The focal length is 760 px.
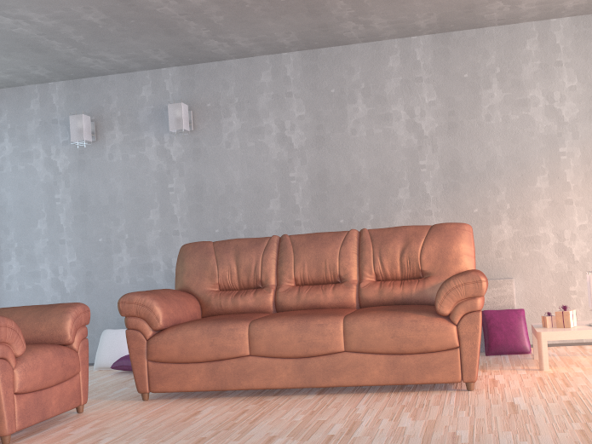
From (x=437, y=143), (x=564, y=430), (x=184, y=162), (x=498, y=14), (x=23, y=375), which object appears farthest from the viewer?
(x=184, y=162)

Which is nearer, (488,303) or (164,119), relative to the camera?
(488,303)

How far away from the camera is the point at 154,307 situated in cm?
451

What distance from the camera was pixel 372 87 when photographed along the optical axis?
602 cm

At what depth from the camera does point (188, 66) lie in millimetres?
6385

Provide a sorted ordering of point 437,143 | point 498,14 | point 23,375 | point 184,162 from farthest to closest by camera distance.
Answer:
1. point 184,162
2. point 437,143
3. point 498,14
4. point 23,375

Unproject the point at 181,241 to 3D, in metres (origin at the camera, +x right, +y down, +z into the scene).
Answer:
(-0.95, 0.17, 6.35)

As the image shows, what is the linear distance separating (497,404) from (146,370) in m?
2.06

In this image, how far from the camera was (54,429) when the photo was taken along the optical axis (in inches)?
153

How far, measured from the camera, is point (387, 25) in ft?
18.5

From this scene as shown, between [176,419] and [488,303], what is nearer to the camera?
[176,419]

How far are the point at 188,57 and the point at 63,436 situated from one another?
135 inches

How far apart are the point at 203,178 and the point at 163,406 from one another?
2.47m

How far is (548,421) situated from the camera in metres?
3.26

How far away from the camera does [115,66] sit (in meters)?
6.28

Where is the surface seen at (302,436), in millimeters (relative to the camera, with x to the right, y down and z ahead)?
(30, 950, 3318)

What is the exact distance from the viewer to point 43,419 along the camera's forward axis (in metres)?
3.87

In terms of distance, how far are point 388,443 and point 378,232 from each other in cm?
215

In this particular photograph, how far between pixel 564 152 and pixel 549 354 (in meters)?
1.54

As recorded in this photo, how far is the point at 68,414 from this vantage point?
4.28 m

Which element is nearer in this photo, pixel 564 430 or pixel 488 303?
pixel 564 430

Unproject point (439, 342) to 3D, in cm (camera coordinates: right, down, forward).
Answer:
(79, 66, 410)

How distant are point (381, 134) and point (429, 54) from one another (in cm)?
72
